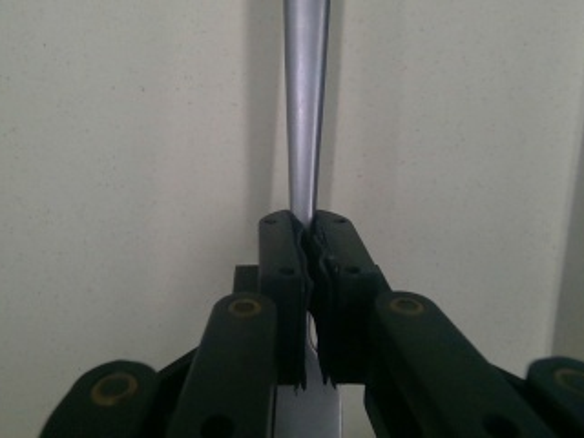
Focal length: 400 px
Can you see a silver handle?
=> yep
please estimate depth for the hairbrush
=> not found
